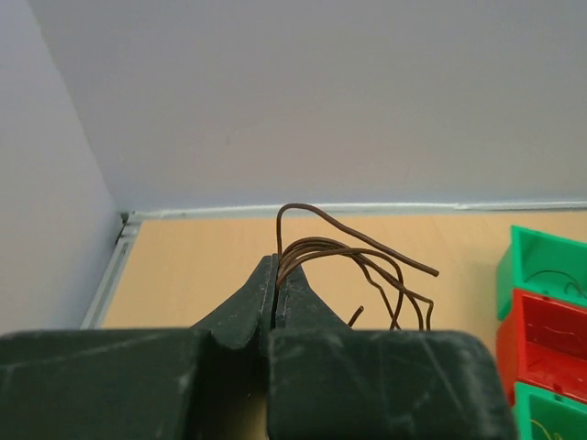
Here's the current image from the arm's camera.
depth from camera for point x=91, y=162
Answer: It's about 55.4 centimetres away.
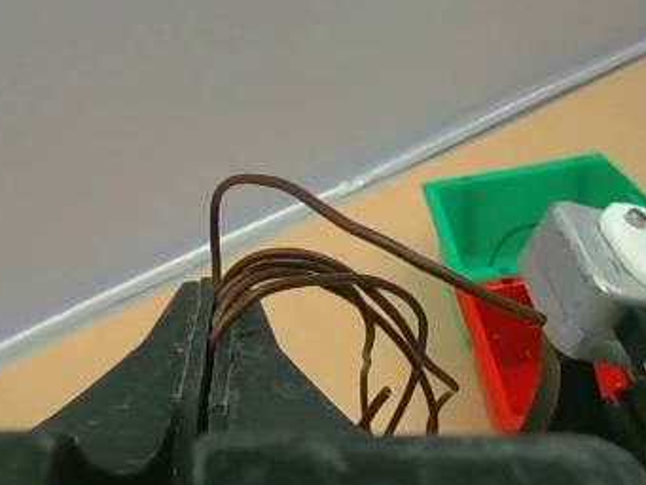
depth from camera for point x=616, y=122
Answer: It's about 76.0 centimetres away.
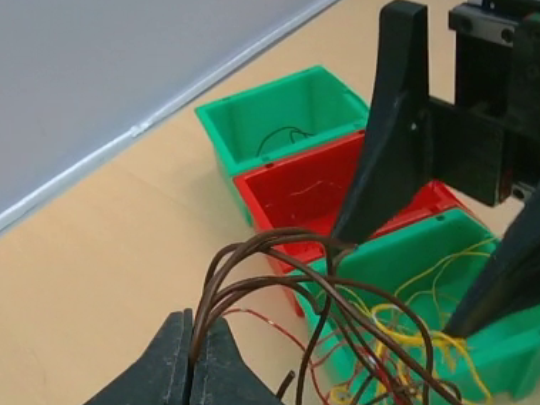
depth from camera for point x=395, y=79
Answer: It's about 26.0 centimetres away.
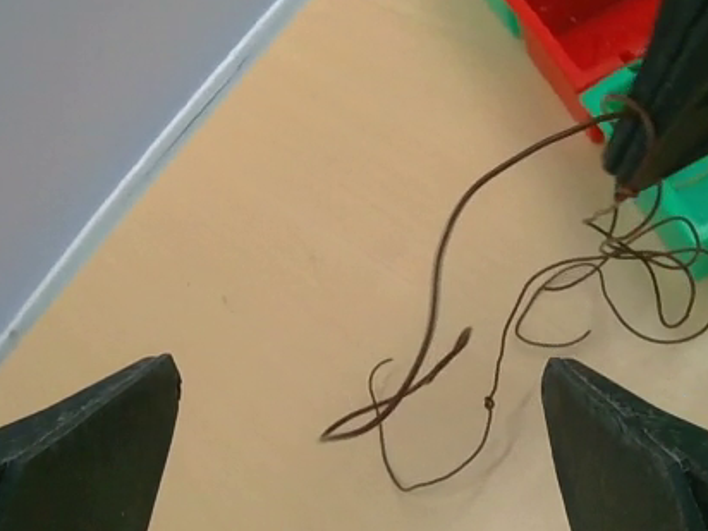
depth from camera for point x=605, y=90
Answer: It's about 38.8 centimetres away.
